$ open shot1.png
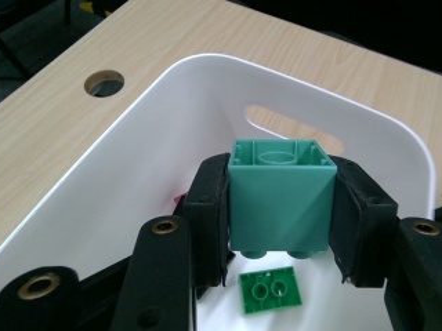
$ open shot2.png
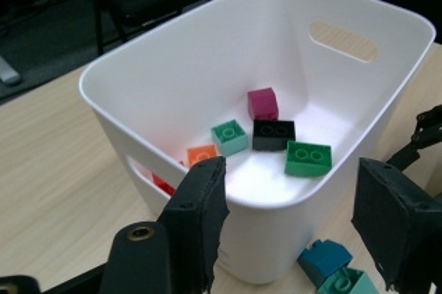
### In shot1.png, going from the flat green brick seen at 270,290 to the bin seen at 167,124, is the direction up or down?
up

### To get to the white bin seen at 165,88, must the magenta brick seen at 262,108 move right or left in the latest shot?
left

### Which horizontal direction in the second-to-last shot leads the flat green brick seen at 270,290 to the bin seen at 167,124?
left

